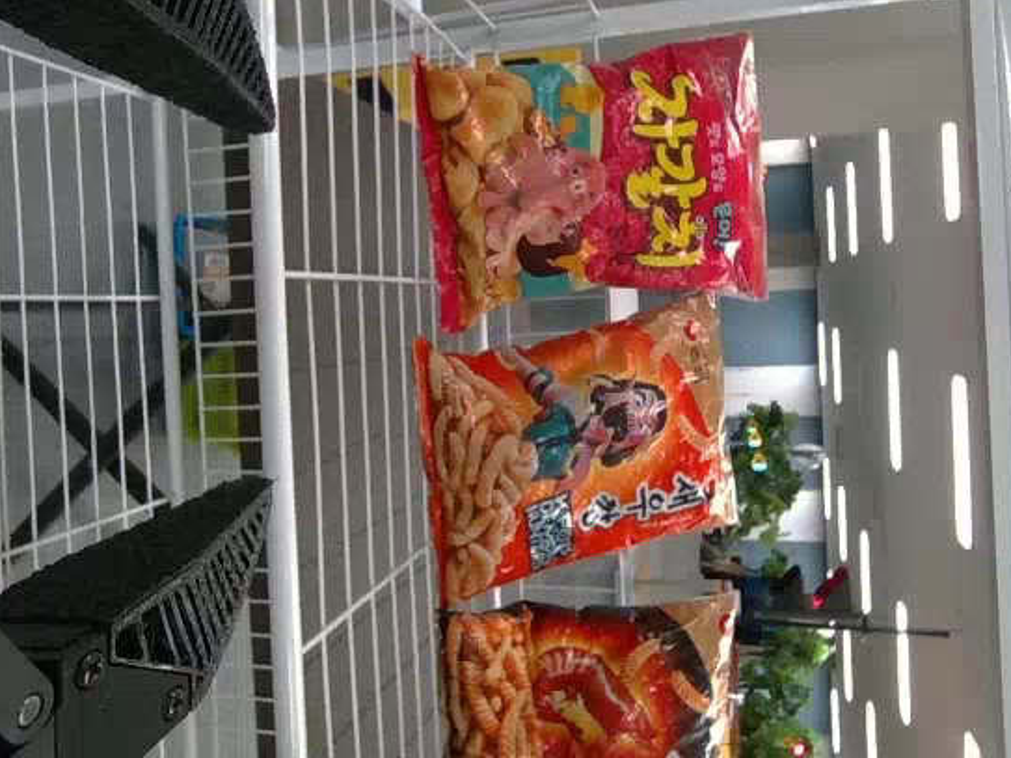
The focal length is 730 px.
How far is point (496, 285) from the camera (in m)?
0.457
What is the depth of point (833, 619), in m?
5.650
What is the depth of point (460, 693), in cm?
43.7
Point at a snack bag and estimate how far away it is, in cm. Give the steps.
Pixel: (579, 175)
Opposite edges: (429, 196), (761, 167)
Apparent size = √((761 - 429)² + (196 - 167)²) = 333 px
Actual size ≈ 21.4 cm
Depth = focal length × actual size / apparent size = 730 × 21.4 / 333 = 46.9 cm
